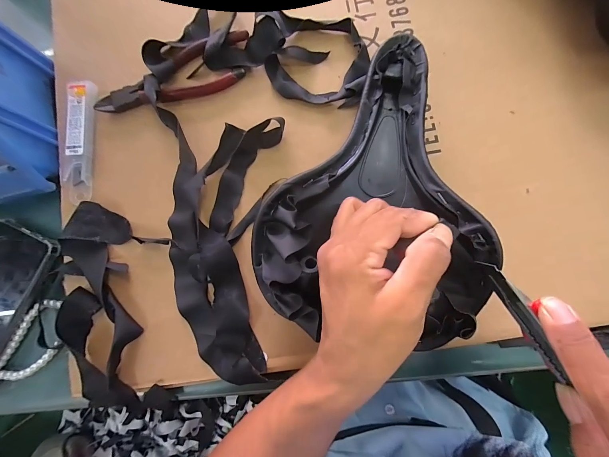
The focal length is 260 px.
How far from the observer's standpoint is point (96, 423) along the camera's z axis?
37.66 inches

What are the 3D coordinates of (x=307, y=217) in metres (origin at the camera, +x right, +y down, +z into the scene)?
(0.002, -0.009, 0.193)

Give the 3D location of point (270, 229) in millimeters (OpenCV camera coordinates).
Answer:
(-25, 1, 188)

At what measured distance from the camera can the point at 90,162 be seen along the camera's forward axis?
0.851 ft

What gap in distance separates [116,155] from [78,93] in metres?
0.073

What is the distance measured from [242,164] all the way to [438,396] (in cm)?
36.5

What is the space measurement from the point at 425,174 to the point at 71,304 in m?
0.322

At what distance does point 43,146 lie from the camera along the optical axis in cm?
26.3

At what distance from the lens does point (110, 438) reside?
2.971 ft

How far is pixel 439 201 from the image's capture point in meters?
0.187

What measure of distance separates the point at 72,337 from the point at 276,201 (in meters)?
0.226

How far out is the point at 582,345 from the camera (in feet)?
0.397

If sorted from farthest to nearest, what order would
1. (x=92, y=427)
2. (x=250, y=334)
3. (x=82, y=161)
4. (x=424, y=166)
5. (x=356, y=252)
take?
(x=92, y=427) > (x=82, y=161) > (x=250, y=334) > (x=424, y=166) > (x=356, y=252)

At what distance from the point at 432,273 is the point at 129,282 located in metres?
0.261

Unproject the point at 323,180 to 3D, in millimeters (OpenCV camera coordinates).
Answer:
(15, -36, 192)

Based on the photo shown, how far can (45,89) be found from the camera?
28.8 centimetres

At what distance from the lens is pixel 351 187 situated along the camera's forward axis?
205 mm

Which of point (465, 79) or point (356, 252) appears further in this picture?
point (465, 79)

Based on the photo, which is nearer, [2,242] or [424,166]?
[424,166]

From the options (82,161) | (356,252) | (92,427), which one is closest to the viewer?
(356,252)

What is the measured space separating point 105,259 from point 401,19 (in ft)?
1.235

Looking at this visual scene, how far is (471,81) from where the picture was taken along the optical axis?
0.880 feet

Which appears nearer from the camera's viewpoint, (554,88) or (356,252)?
(356,252)
